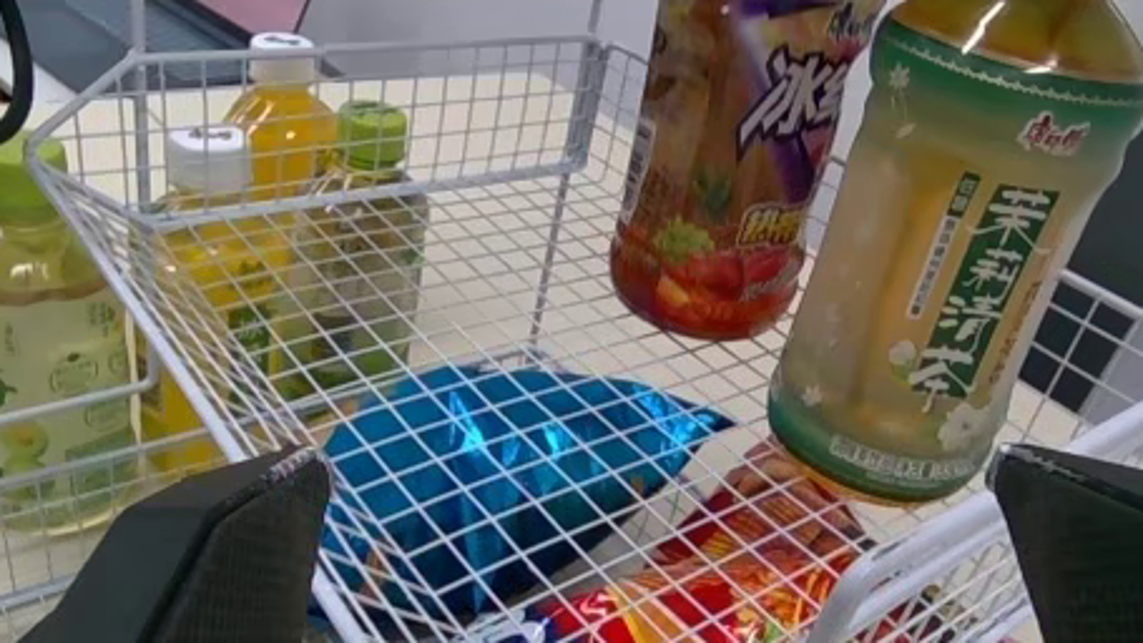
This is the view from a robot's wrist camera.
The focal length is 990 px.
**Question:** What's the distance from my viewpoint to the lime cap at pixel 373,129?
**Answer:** 39cm

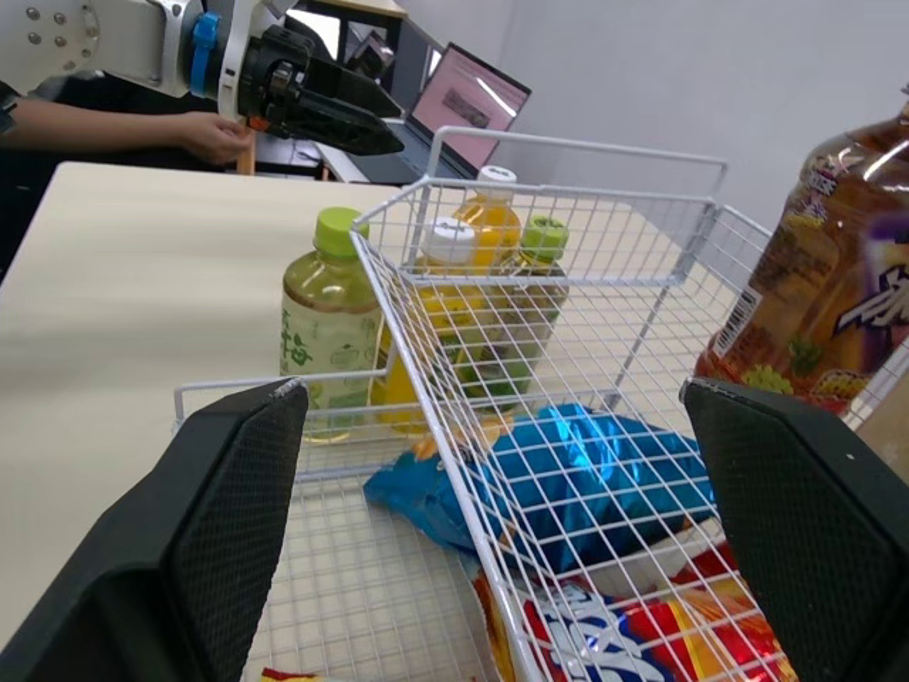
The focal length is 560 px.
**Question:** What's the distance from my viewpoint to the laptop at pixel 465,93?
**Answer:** 116cm

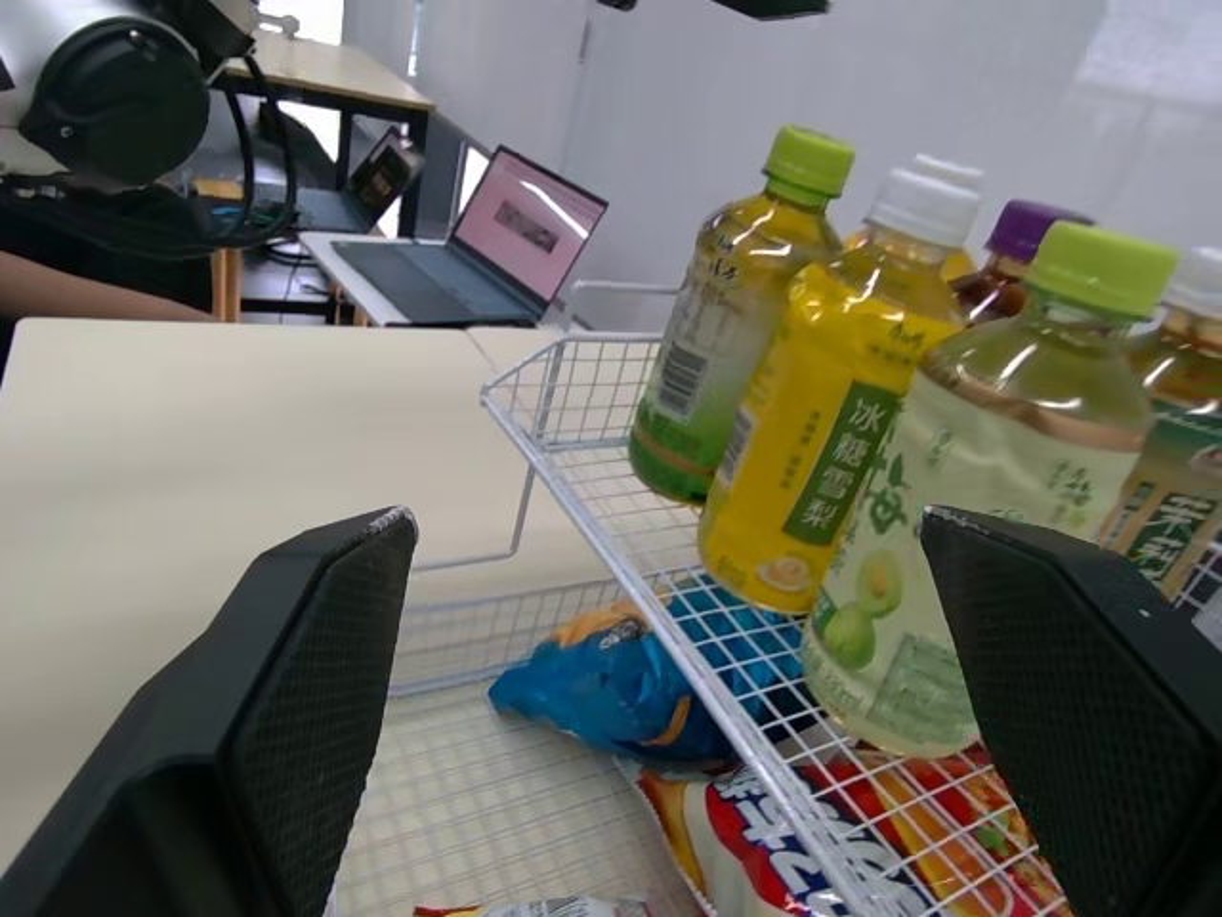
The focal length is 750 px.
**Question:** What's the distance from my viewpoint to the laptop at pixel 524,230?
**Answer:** 125cm

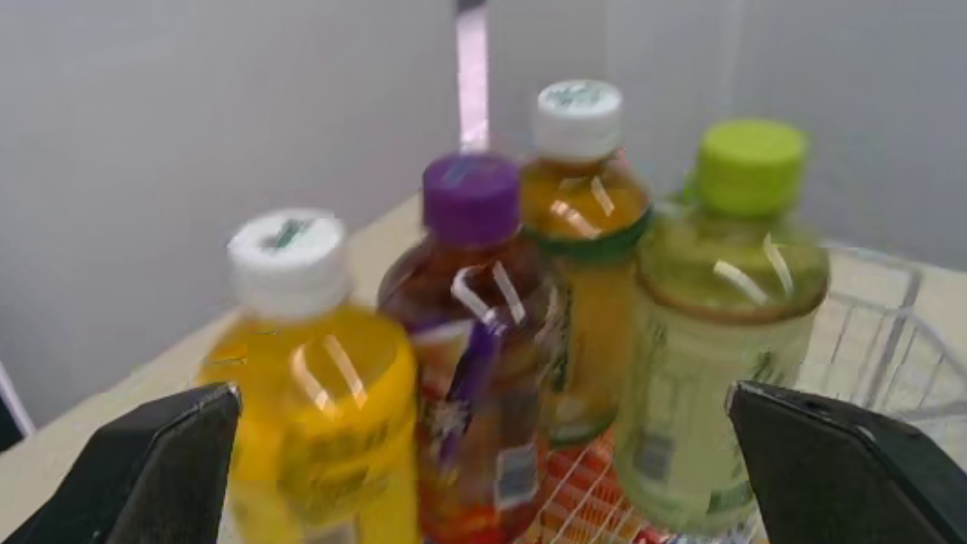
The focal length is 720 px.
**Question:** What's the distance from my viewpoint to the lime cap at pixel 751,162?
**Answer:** 21cm

